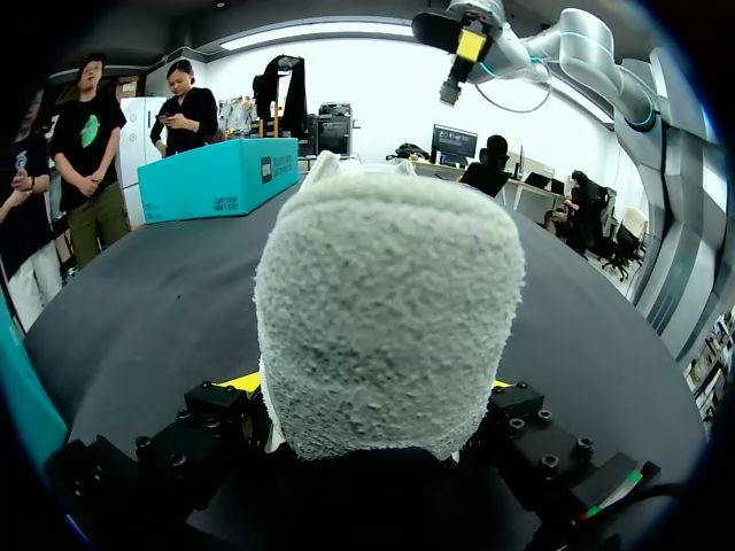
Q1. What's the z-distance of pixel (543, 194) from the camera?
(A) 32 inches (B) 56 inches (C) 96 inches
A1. C

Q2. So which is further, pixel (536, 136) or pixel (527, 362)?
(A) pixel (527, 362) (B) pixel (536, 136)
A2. B

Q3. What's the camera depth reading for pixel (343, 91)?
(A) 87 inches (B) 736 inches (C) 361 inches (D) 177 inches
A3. A

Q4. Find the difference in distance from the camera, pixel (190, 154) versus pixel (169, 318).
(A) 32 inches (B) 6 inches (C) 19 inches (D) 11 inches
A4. B

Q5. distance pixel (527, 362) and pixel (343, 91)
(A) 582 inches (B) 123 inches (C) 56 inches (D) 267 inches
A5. B

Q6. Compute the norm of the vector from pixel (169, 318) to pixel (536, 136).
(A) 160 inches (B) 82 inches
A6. A

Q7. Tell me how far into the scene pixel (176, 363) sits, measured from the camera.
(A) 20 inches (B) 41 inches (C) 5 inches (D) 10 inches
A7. C

